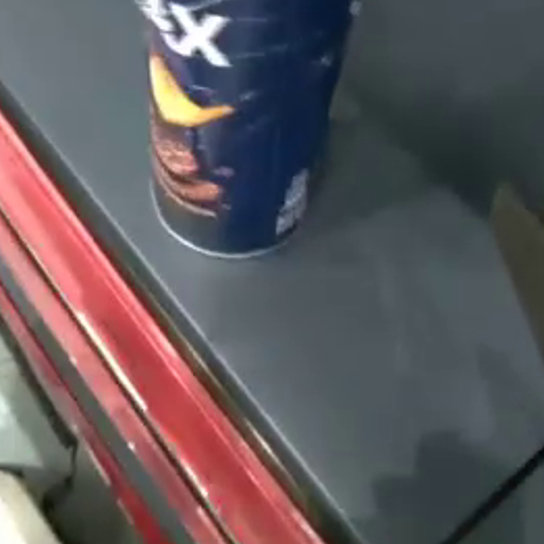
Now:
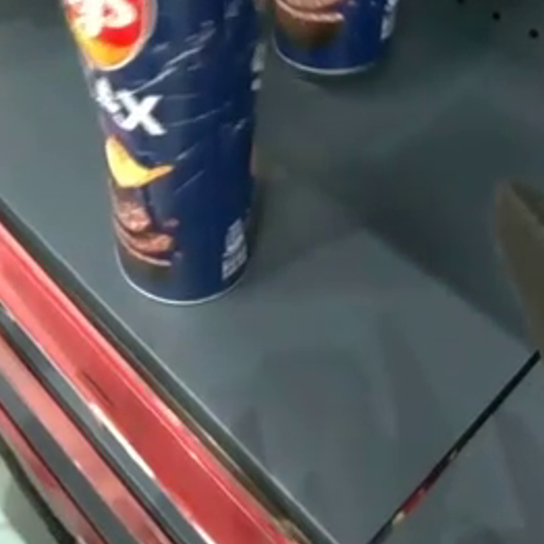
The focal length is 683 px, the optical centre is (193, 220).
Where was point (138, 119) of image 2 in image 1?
[195, 44]
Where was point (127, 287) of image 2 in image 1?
[161, 229]
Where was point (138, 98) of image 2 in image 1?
[197, 17]
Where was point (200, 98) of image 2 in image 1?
[280, 24]
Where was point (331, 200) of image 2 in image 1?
[404, 150]
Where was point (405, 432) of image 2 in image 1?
[466, 439]
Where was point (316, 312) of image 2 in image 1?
[375, 284]
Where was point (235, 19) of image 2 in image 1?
out of view
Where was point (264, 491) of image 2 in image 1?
[296, 488]
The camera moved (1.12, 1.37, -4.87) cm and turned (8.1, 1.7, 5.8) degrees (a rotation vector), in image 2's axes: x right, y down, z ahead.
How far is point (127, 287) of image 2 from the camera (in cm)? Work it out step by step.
In image 1: (161, 229)
Lens distortion: small
With the camera's turn undone = (161, 229) rotated by (-8.1, -1.7, -5.8) degrees = (146, 331)
Disparity in y = 331 − 287 = 44 px
Pixels from centre = 331 − 220 = 111 px
Depth = (focal length × move down − pixels from centre × move ahead) / disparity = (683 × 1.37 − 111 × (-4.87)) / 44 = (935.71 − (-540.57)) / 44 = 1476.28 / 44 = 33.6 cm
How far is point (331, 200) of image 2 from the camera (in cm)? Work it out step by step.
In image 1: (404, 150)
Lens distortion: small
With the camera's turn undone = (404, 150) rotated by (-8.1, -1.7, -5.8) degrees = (378, 227)
Disparity in x = 378 − 331 = 47 px
Pixels from centre = 378 − 193 = 185 px
Depth = (focal length × move right − pixels from centre × move ahead) / disparity = (683 × 1.12 − 185 × (-4.87)) / 47 = (764.96 − (-900.95)) / 47 = 1665.91 / 47 = 35.4 cm
